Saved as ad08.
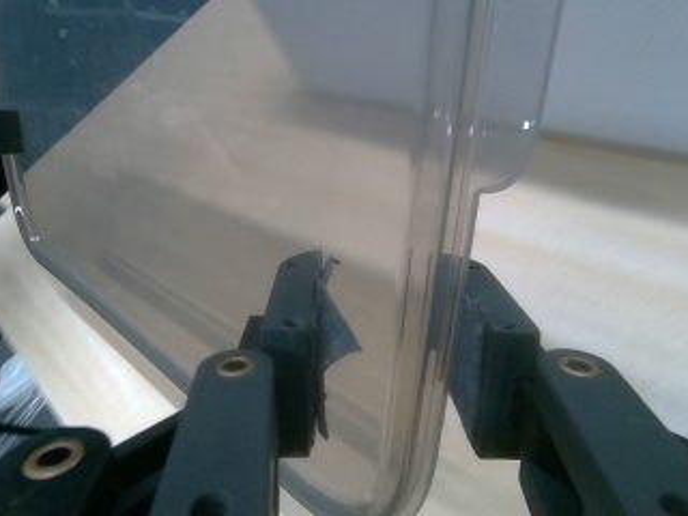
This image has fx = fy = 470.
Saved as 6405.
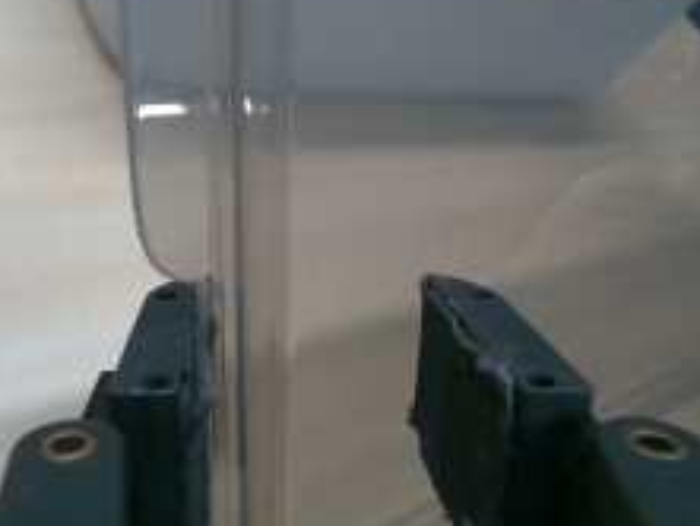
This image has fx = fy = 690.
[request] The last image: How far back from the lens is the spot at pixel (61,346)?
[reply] 18.2cm
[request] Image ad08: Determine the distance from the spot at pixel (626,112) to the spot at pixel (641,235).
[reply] 5.0cm
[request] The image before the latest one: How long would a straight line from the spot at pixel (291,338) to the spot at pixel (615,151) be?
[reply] 19.6cm
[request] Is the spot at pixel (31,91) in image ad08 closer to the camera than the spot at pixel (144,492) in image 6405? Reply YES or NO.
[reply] NO
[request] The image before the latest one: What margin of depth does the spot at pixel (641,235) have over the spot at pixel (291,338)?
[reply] 10.8cm
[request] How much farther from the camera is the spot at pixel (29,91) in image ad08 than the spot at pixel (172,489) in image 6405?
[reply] 16.5cm
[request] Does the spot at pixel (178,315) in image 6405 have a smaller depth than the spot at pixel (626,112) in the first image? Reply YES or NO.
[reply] YES
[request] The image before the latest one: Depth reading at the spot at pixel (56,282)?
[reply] 32.4cm
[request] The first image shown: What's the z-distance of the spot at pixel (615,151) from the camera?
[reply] 21.0cm
